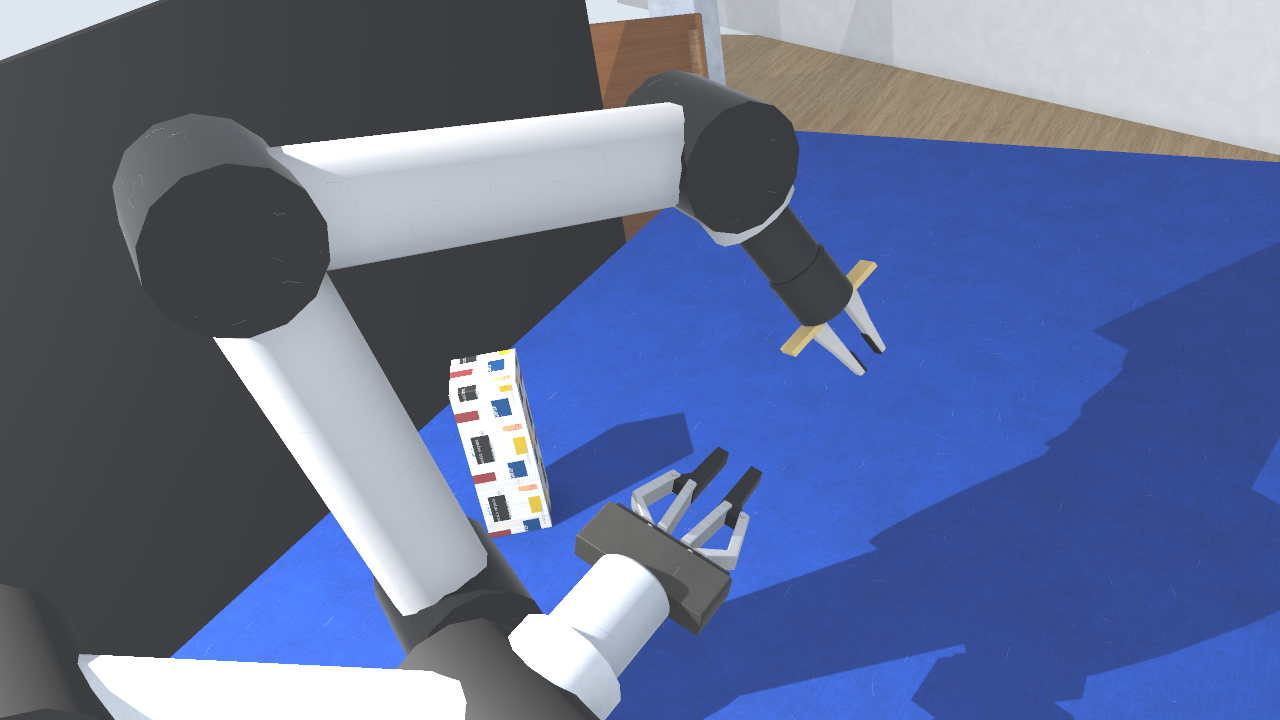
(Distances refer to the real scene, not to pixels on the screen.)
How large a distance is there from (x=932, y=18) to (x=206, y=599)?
12.020 ft

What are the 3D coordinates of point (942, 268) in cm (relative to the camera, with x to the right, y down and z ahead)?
(41.5, -12.6, 150.4)

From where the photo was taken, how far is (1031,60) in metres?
3.991

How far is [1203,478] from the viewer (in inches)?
42.74

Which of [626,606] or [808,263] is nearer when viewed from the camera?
[626,606]

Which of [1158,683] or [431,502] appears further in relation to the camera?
[1158,683]

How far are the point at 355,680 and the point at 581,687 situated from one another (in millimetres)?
133

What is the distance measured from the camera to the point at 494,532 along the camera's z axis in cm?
116.2

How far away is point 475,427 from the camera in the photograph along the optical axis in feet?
3.575

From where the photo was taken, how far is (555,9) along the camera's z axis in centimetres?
200.8

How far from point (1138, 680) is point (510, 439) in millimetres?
604

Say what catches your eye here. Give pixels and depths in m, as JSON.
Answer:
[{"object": "box", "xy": [500, 442], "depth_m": 1.102}]

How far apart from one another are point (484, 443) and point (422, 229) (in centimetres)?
42.4

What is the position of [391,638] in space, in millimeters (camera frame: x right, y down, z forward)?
(-241, 270, 1064)

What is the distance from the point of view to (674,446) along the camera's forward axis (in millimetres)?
1255

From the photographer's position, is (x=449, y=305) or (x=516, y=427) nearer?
(x=516, y=427)

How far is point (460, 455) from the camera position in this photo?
1.301m

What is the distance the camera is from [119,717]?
0.536 metres
